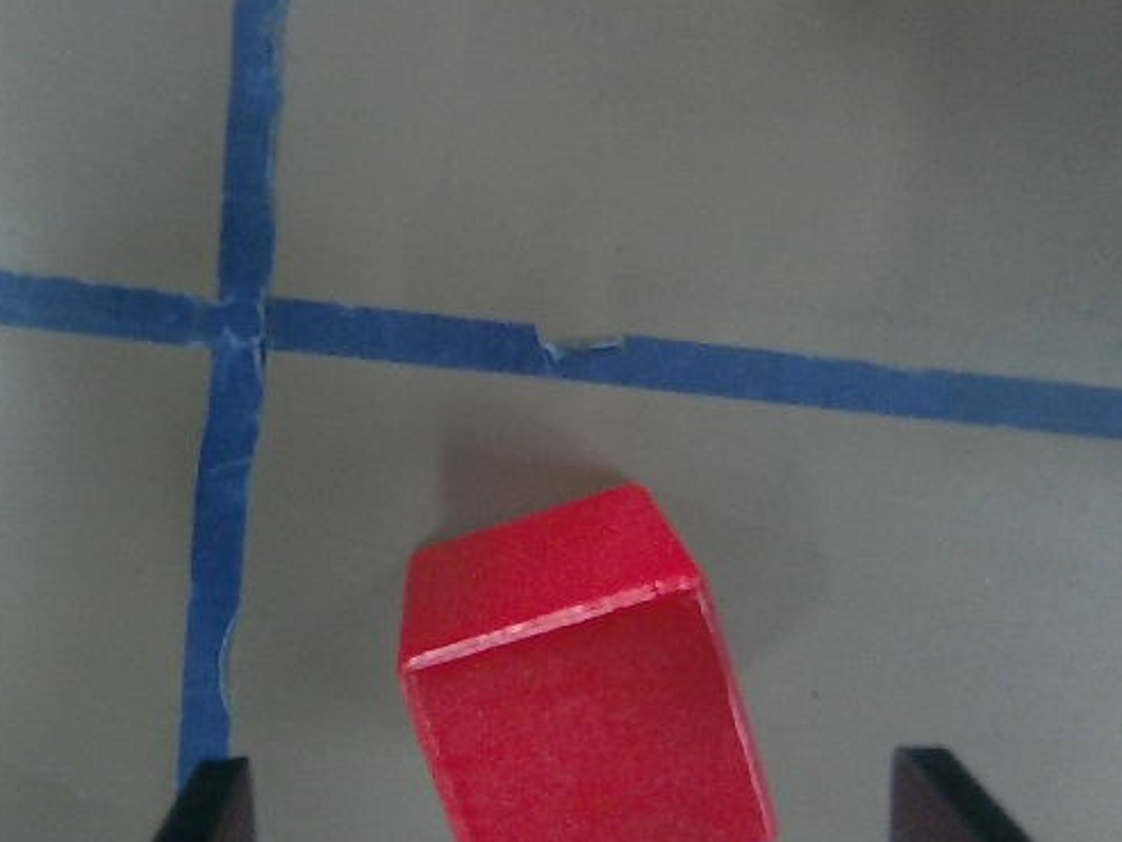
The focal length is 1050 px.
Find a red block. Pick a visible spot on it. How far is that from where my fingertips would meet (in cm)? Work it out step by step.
Where the fingertips would meet: pixel (563, 777), depth: about 16.0 cm
Red block: pixel (570, 681), depth: about 15.9 cm
Forward = object depth - fingertip depth = 15.9 - 16.0 = -0.1 cm
Right of the fingertips: about 0.1 cm
Down from the fingertips: about -1.5 cm
Total distance = sqrt(forward^2 + right^2 + down^2) = sqrt((-0.1)^2 + 0.1^2 + (-1.5)^2) = 1.5 cm
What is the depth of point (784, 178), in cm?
19.8
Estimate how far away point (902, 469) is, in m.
0.210
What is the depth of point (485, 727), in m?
0.160
